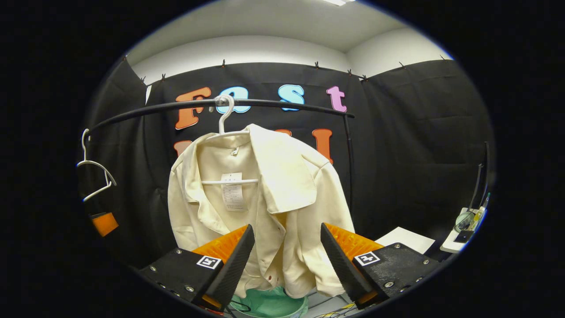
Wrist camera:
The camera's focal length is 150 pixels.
For the black rail near (282, 104) versus the cream jacket near (269, 194), the deeper object is the black rail.
For pixel (295, 255) versus pixel (371, 175), the deeper object is pixel (371, 175).
For pixel (181, 221) versus pixel (260, 171), the deeper object is pixel (181, 221).
